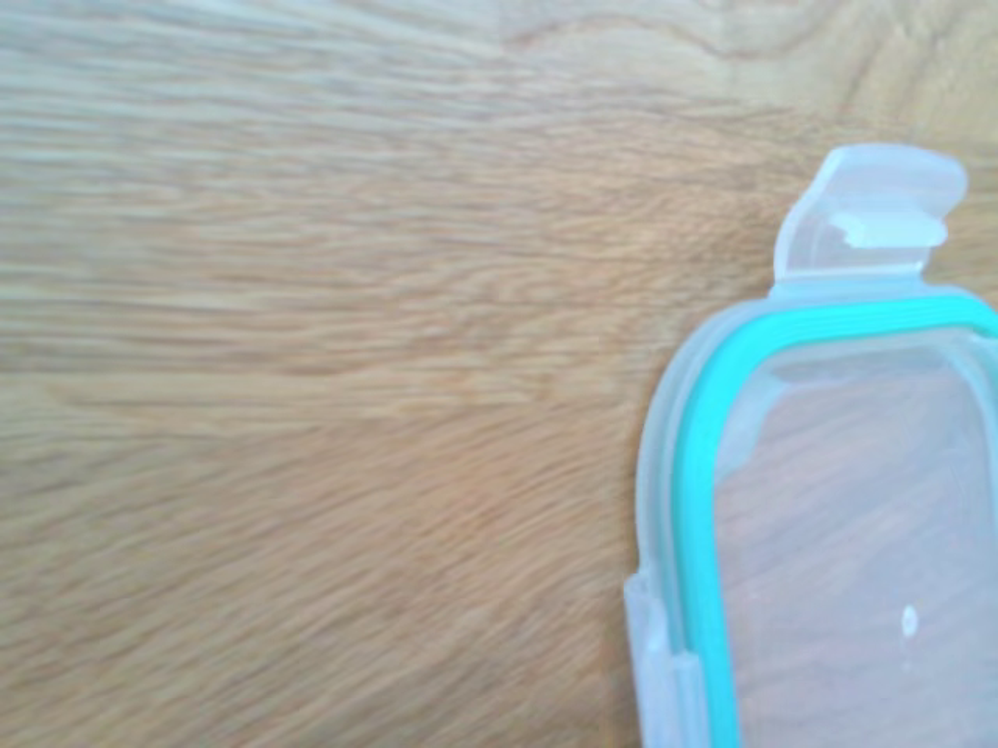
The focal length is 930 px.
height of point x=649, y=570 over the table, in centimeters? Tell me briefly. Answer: Measured up from the table, point x=649, y=570 is at 0.0cm.
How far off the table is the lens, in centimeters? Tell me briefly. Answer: The camera is 10.8cm above the table.
